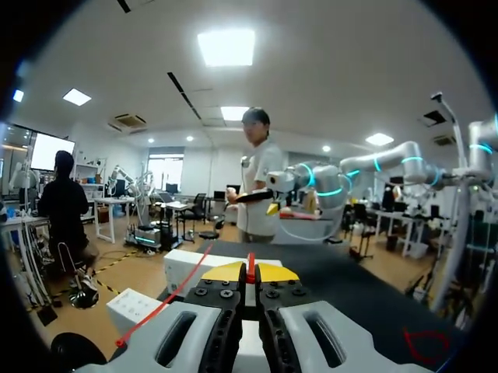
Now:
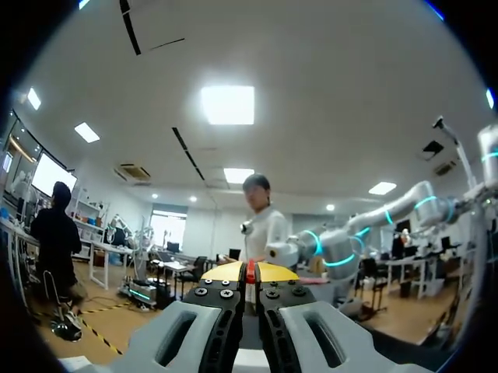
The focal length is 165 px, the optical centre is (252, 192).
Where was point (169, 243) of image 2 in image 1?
[167, 185]
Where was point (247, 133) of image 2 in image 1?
[245, 73]
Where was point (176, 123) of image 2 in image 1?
[170, 69]
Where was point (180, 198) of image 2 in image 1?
[176, 139]
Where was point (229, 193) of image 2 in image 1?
[226, 130]
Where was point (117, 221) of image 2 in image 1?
[118, 171]
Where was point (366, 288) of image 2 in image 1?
[355, 233]
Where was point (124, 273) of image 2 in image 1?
[127, 223]
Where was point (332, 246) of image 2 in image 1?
[323, 179]
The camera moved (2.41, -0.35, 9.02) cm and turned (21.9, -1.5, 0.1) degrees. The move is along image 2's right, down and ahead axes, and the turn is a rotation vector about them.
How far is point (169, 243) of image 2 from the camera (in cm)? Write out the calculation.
In image 1: (167, 185)
Lens distortion: too large to triangulate
Estimated depth: about 474.4 cm
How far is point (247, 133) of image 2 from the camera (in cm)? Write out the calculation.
In image 1: (245, 73)
Lens distortion: too large to triangulate
Estimated depth: about 219.3 cm
